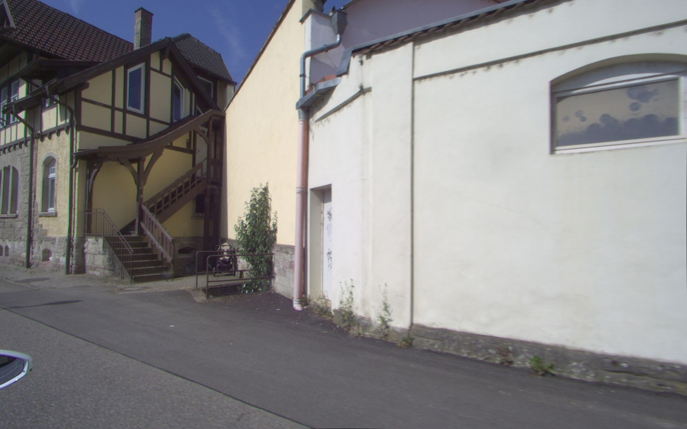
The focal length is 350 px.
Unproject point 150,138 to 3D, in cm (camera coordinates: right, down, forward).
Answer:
(-706, -288, 1280)

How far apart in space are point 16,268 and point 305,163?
12590 mm

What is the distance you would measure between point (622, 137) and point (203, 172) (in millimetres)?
13306

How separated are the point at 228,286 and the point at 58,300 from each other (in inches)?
136

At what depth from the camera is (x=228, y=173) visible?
1386 cm

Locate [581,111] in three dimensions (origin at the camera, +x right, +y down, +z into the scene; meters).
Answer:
(2.61, -1.16, 3.87)

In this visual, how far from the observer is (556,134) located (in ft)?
12.9

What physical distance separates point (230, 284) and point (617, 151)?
8416mm

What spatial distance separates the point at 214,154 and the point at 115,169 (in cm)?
416

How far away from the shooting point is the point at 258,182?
9.88 metres

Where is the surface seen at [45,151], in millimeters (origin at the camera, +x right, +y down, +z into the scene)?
(-10855, -2444, 12778)

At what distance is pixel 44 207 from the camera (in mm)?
12701

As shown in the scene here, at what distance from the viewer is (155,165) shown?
13425 mm

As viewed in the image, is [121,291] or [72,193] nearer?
[121,291]

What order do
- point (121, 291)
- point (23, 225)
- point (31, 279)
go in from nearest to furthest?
point (121, 291) → point (31, 279) → point (23, 225)

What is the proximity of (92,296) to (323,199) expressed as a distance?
18.0 ft

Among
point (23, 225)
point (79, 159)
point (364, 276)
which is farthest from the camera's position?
point (23, 225)

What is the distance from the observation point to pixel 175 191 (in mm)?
13968

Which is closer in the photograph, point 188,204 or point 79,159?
point 79,159

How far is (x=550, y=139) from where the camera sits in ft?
12.5

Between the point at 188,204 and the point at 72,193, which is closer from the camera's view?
the point at 72,193

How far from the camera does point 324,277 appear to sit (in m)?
6.62

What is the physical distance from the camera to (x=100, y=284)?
9410 millimetres
